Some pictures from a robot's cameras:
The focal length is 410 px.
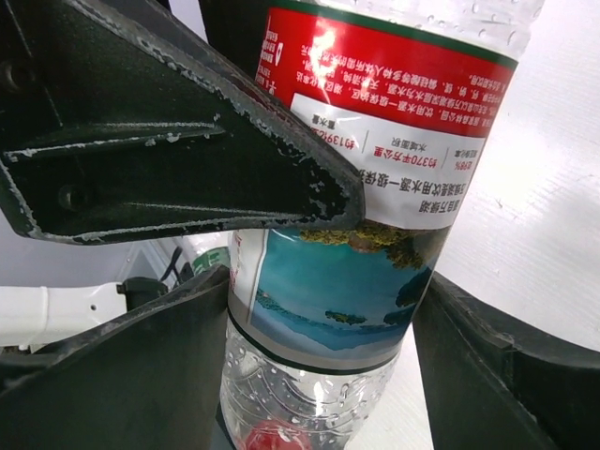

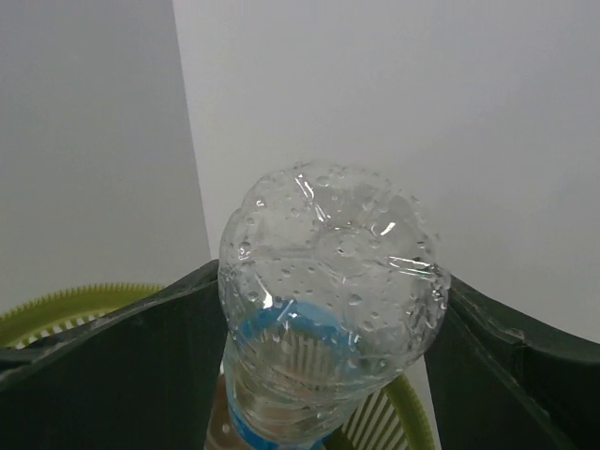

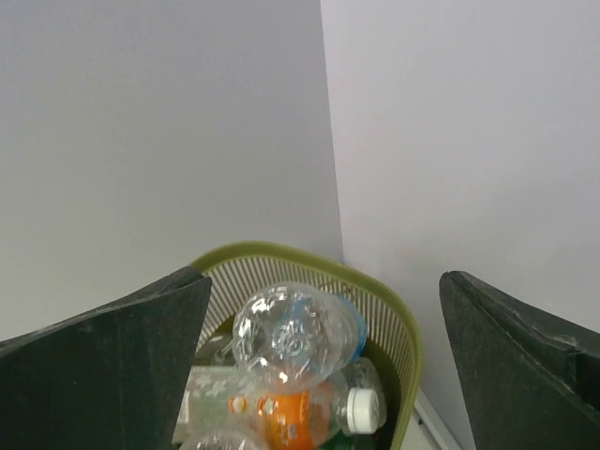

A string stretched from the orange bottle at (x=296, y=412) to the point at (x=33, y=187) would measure thirteen inches.
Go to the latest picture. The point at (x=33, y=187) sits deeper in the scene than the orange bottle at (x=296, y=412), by five inches.
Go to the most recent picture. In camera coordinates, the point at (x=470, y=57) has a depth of twelve inches.
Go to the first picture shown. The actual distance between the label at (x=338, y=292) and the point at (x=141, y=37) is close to three inches.
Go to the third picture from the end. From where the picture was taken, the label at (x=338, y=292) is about four inches away.
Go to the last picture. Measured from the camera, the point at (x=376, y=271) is twenty-three inches away.
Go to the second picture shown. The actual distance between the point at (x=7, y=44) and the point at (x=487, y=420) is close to thirteen inches.
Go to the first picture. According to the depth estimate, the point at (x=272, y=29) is four inches from the camera.
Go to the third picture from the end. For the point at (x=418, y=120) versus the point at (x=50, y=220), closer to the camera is the point at (x=418, y=120).
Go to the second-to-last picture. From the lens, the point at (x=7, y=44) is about ten inches away.
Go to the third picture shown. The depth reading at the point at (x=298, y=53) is seventeen inches.
